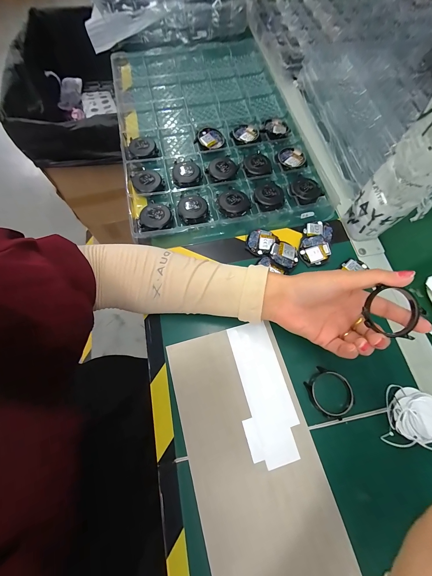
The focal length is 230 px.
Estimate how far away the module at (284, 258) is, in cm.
31.3
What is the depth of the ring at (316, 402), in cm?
25.6
